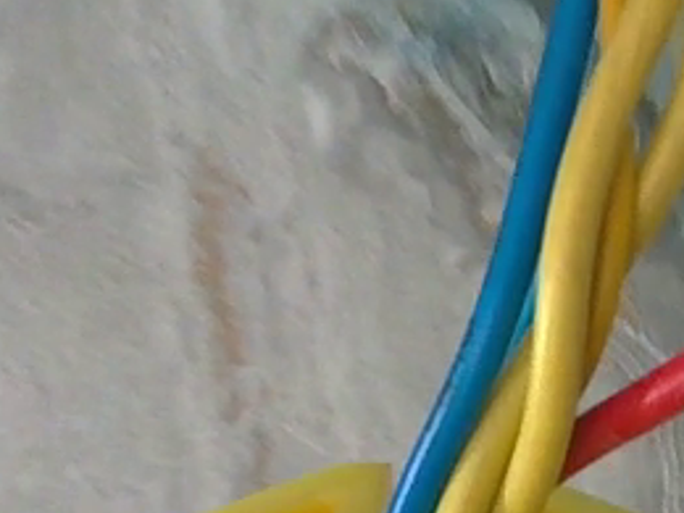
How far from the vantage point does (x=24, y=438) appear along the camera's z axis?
1.011 ft

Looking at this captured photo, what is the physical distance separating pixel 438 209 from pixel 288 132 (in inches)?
2.22

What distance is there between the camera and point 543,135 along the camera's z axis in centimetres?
6.4

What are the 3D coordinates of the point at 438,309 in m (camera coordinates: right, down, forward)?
(0.026, 0.013, 0.274)

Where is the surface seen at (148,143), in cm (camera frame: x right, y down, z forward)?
(-6.1, -3.7, 33.0)

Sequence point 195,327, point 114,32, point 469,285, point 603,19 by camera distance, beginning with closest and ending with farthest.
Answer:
point 603,19
point 469,285
point 195,327
point 114,32

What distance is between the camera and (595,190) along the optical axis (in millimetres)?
62

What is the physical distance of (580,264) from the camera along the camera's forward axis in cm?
6.3

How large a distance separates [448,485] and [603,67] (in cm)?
2.9

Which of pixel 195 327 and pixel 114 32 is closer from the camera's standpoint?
pixel 195 327

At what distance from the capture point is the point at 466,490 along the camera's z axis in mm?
69

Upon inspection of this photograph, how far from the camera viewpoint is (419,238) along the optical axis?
28.3 cm

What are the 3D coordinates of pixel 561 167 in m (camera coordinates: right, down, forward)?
(0.014, -0.006, 0.063)

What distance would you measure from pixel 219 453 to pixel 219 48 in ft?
0.425

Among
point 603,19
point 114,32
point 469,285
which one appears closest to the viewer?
point 603,19

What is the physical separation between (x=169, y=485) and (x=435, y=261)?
0.093 meters

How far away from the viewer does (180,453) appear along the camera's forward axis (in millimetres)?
288

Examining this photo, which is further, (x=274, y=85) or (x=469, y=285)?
(x=274, y=85)

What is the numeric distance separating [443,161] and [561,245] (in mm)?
228

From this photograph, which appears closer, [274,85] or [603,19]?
[603,19]

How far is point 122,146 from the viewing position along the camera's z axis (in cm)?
33.3

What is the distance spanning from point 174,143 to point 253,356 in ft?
0.256

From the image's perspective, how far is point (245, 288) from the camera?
29.8 cm
